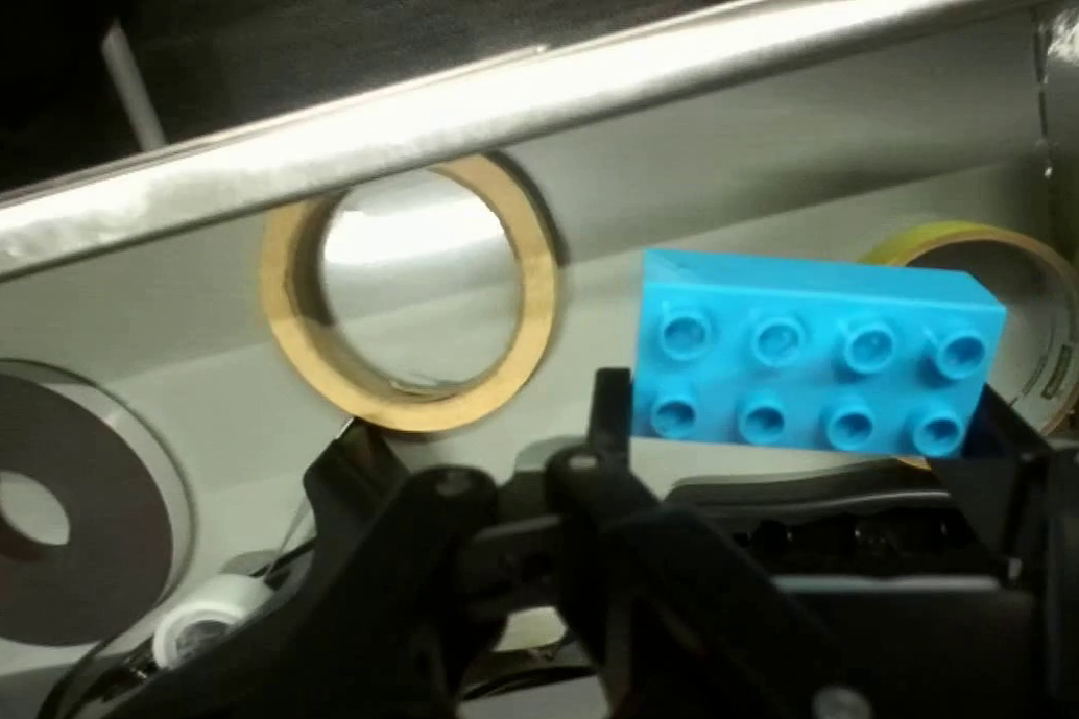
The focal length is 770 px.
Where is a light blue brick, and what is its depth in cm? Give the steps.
Position in the image: (815, 360)
Edge pixels: (635, 342), (991, 366)
Size in the image = √((991 - 635)² + (366 - 342)²) = 357 px
Actual size ≈ 6.7 cm
Distance = focal length · actual size / size in the image = 770 · 6.7 / 357 = 14.5 cm
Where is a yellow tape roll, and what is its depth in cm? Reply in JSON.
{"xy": [1065, 322], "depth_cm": 25.6}
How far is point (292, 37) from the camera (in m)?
1.05
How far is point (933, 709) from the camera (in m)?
0.08
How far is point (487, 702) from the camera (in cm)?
23.1
